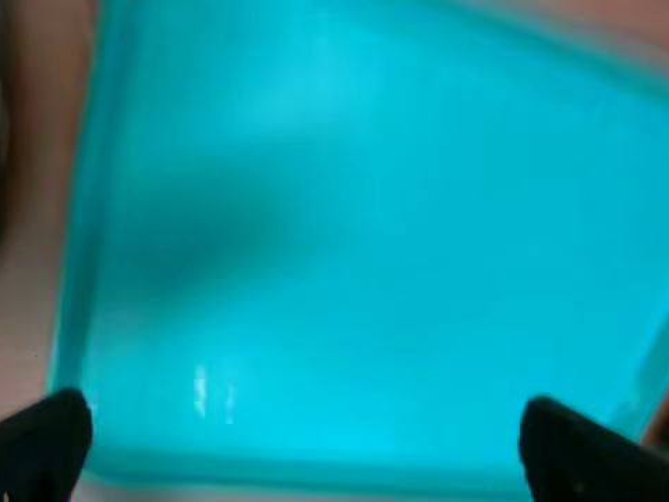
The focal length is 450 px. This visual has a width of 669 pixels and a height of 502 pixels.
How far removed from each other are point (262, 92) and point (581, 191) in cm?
20.4

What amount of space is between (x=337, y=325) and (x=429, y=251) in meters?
0.07

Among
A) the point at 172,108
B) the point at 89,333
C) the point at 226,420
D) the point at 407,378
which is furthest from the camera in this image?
the point at 407,378

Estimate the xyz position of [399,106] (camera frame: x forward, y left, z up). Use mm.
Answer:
(238, -33, 75)

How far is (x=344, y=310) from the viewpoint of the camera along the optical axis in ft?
0.88

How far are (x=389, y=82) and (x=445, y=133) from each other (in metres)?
0.04

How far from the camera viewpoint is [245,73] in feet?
0.70

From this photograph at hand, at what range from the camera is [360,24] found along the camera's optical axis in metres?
0.22

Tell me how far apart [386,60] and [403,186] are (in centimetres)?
6.6

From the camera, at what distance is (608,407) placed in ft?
1.18

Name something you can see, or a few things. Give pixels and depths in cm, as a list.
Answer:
- teal tray (389, 239): 26.2 cm

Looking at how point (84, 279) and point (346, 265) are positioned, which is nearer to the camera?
point (84, 279)

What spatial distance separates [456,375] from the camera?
0.31 m

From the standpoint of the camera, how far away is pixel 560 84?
0.26m

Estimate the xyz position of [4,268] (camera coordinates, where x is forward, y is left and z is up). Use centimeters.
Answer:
(21.2, 16.3, -0.9)

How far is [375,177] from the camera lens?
0.811ft

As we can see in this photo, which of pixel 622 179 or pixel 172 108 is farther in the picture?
pixel 622 179

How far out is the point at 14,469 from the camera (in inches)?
2.71
